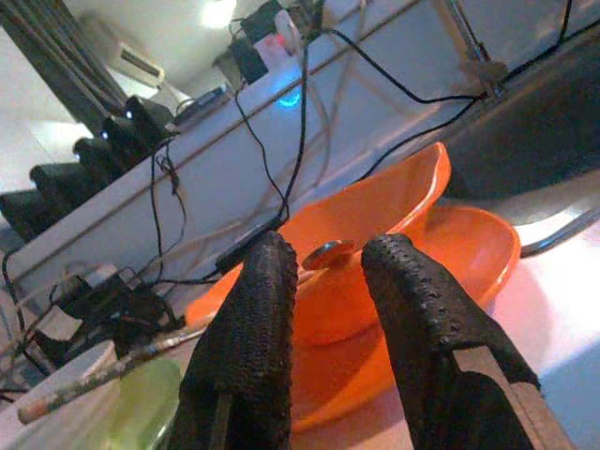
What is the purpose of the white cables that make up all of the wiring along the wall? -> Many of the cables are black.
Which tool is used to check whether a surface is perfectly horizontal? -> A spirit level
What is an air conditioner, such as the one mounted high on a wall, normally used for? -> Cooling the air in a room
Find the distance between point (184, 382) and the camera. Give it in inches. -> 2.5 in
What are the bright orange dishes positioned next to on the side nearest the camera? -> The orange dishes are next to the black gripper fingers.
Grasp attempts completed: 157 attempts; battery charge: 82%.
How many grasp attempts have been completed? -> 157 attempts
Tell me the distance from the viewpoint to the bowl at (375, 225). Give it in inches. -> 11.1 in
